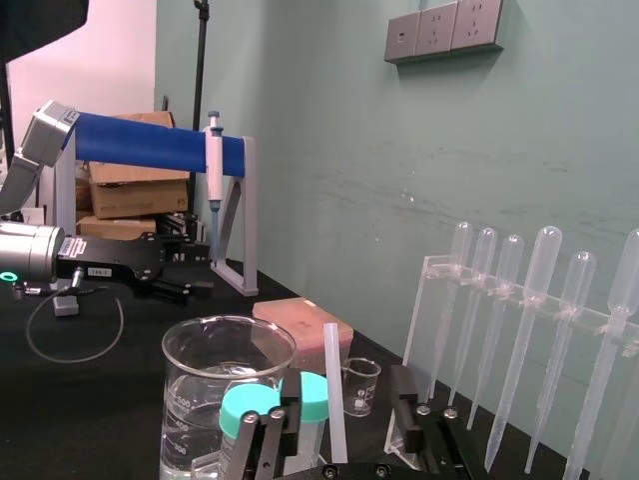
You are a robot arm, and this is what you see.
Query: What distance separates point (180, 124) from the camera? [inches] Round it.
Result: 82
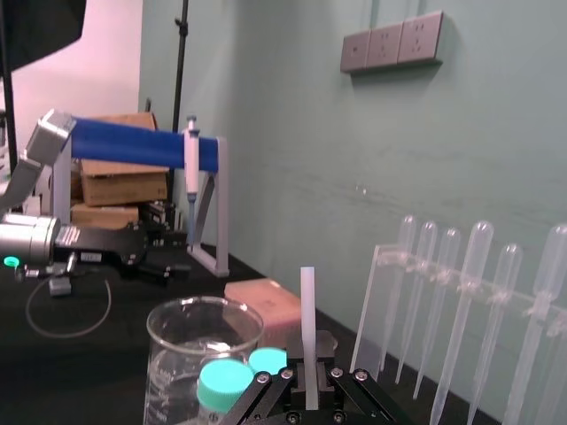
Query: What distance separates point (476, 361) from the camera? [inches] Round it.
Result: 25
